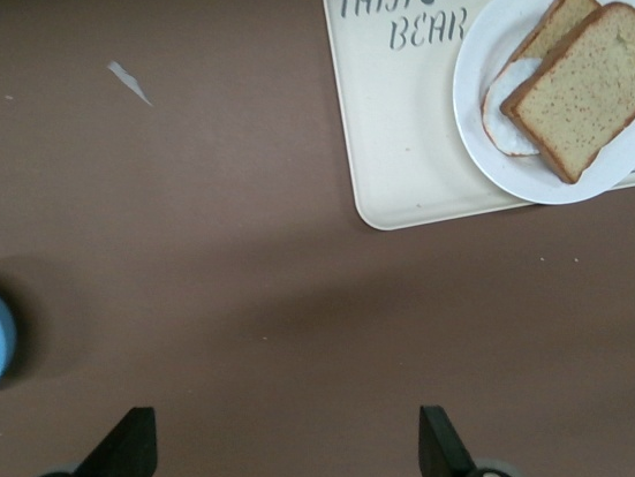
Operator: What distance separates pixel 54,327 from the camera?
Robot: 462 mm
Operator: If you measured straight from pixel 54,327 to pixel 375,432 with a ruler, what would you get?
Robot: 368 mm
Operator: Along the viewing direction, how far away is pixel 93,422?
Robot: 479 mm
Operator: the depth at pixel 112,22?
Robot: 430 mm
Operator: I'd like the distance from the camera to pixel 375,432.
Robot: 508 mm
Operator: What's the z-distance of pixel 300,252 from the camera?
Robot: 474 mm
